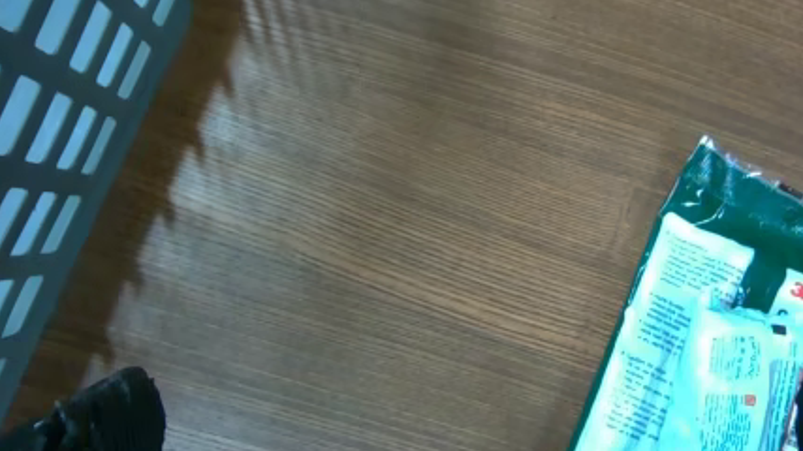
[INFO] side shift to align with the green packet near x=745, y=243: 14.1 cm to the right
[INFO] the green packet near x=745, y=243 approach-axis distance ahead of gripper: 20.8 cm
